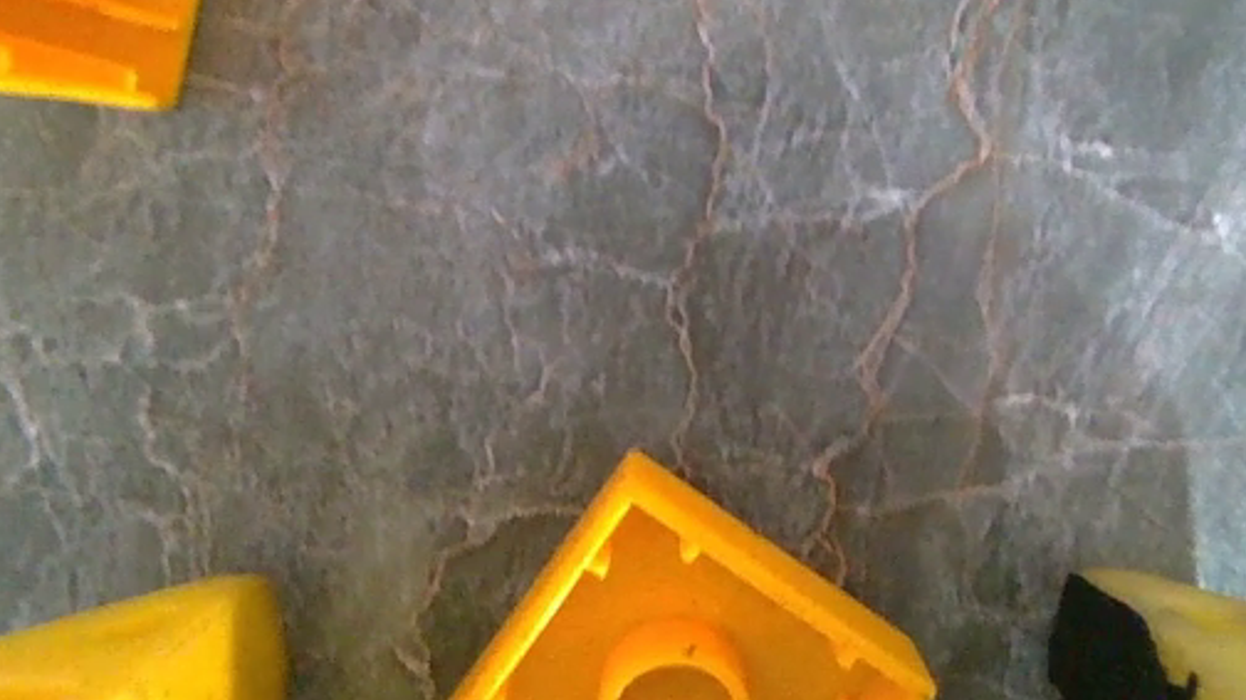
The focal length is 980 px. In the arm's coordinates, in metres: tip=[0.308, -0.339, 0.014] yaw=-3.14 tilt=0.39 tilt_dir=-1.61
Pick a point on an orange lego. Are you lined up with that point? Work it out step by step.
Orange lego: at (681, 693)
Where the gripper would land: (672, 622)
Error right in the picture ≈ 0.001 m
Error up in the picture ≈ -0.004 m
Picture right, in the arm's axes = (cos(yaw), sin(yaw)) = (cos(-3.14), sin(-3.14)) = (-1.000, -0.002)
Picture up, in the arm's axes = (-sin(yaw), cos(yaw)) = (0.002, -1.000)
Move = error right × picture right + error up × picture up = 0.001 × (-1.000, -0.002) + (-0.004) × (0.002, -1.000) = (-0.001, 0.004) m
New position = tip + move = (0.308, -0.339) + (-0.001, 0.004) = (0.307, -0.335) m
Distance to move = √((-0.001)² + 0.004²) = 0.004 m
Lined up (within 0.02 m)? 0.004 < 0.02, so yes
